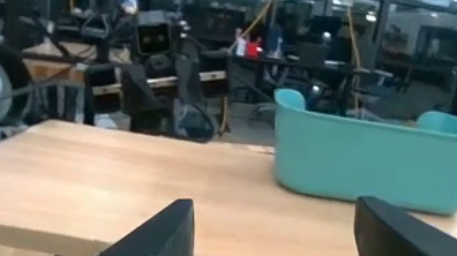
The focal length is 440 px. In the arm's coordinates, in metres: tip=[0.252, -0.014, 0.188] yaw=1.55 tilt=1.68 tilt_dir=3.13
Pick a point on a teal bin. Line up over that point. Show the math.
Teal bin: pixel (380, 158)
Going straight down, the gripper lands: below the image
Error right in the image ≈ 0.086 m
Error up in the image ≈ 0.187 m
Image right, in the arm's axes = (cos(yaw), sin(yaw)) = (cos(1.55), sin(1.55)) = (0.021, 1.000)
Image up, in the arm's axes = (-sin(yaw), cos(yaw)) = (-1.000, 0.021)
Move = error right × image right + error up × image up = 0.086 × (0.021, 1.000) + 0.187 × (-1.000, 0.021) = (-0.185, 0.090) m
New position = tip + move = (0.252, -0.014) + (-0.185, 0.090) = (0.067, 0.076) m
Length of the move = √((-0.185)² + 0.090²) = 0.206 m
Lined up to begin with (within 0.02 m)? 0.206 ≥ 0.02, so no
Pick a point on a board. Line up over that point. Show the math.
Board: pixel (151, 200)
Going straight down, the gripper lands: below the image
Error right in the image ≈ -0.060 m
Error up in the image ≈ 0.154 m
Image right, in the arm's axes = (cos(yaw), sin(yaw)) = (cos(1.55), sin(1.55)) = (0.021, 1.000)
Image up, in the arm's axes = (-sin(yaw), cos(yaw)) = (-1.000, 0.021)
Move = error right × image right + error up × image up = -0.060 × (0.021, 1.000) + 0.154 × (-1.000, 0.021) = (-0.155, -0.057) m
New position = tip + move = (0.252, -0.014) + (-0.155, -0.057) = (0.097, -0.071) m
Length of the move = √((-0.155)² + (-0.057)²) = 0.165 m
Lined up to begin with (within 0.02 m)? 0.165 ≥ 0.02, so no
